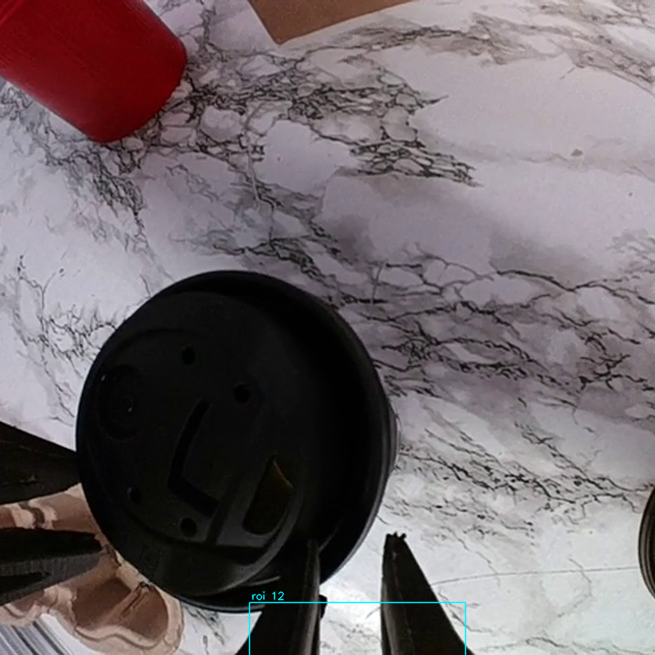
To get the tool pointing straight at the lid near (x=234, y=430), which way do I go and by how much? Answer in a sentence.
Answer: Shift 0.025 m to the left and 0.025 m up.
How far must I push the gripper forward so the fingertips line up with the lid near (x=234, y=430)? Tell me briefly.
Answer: Roughly 0.016 m.
